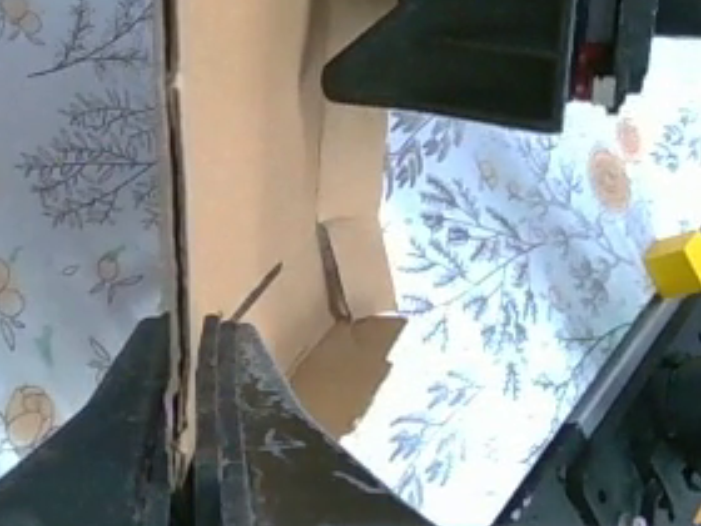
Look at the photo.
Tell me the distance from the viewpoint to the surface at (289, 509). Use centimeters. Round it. around 8 cm
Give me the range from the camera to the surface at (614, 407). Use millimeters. around 539 mm
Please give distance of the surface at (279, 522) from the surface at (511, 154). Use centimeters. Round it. around 47 cm
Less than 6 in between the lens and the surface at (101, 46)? no
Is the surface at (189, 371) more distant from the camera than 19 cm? no
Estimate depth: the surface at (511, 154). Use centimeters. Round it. around 54 cm
